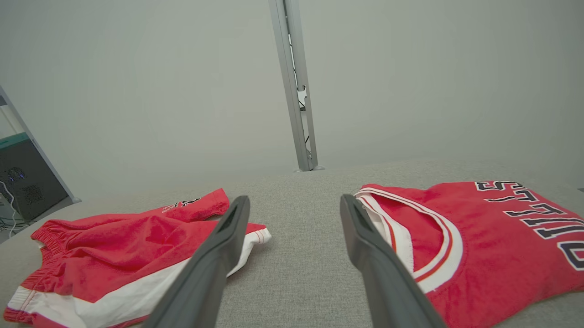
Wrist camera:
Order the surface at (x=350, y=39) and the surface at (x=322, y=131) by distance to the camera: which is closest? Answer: the surface at (x=350, y=39)
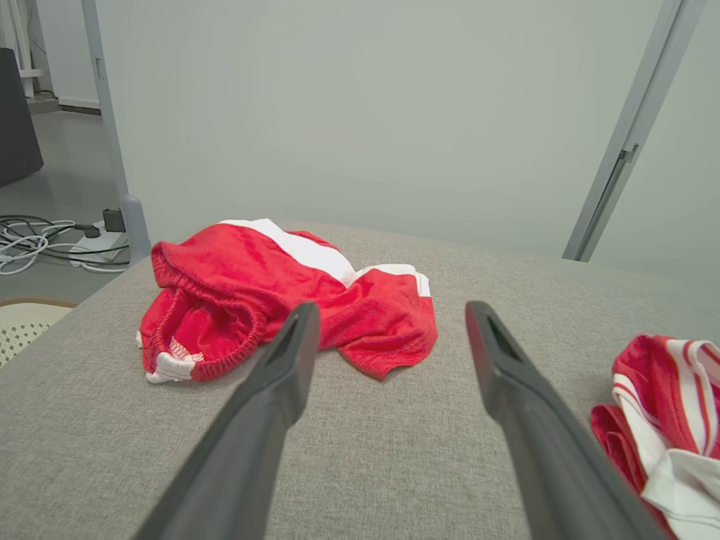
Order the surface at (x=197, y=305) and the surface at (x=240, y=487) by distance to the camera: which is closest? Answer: the surface at (x=240, y=487)
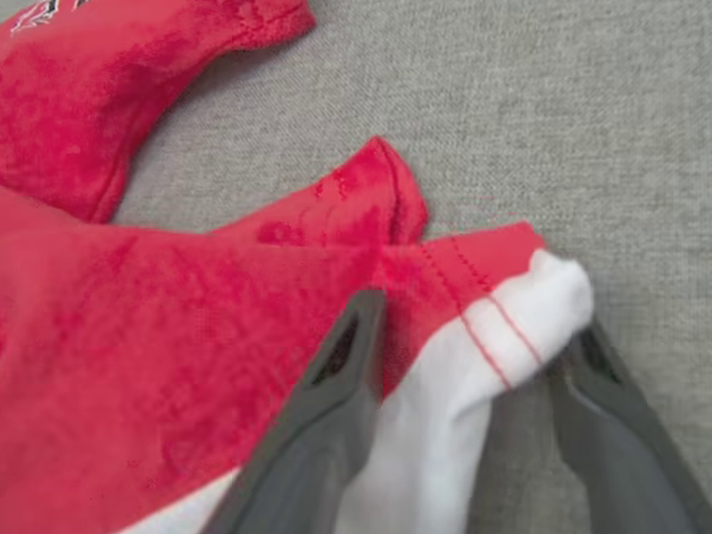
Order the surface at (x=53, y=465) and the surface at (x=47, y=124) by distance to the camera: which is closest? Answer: the surface at (x=53, y=465)
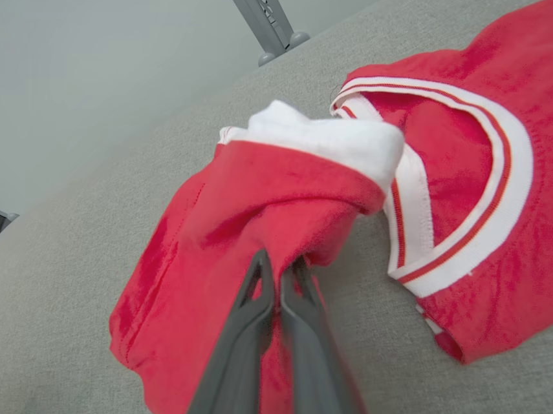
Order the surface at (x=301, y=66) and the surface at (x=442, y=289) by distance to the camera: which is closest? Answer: the surface at (x=442, y=289)
